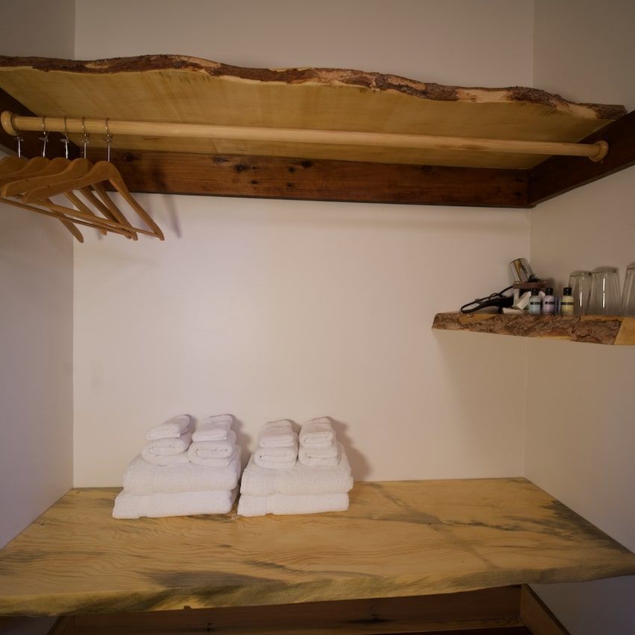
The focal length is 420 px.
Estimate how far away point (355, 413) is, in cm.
131.5
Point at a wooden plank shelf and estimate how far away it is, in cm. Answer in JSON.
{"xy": [291, 554], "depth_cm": 96.3}
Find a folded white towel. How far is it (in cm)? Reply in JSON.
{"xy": [173, 503], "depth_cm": 108.5}
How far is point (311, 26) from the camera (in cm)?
124.7
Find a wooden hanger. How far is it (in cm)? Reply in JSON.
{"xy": [91, 180], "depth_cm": 88.4}
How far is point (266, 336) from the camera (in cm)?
128.6
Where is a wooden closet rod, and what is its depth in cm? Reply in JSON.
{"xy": [301, 134], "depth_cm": 91.7}
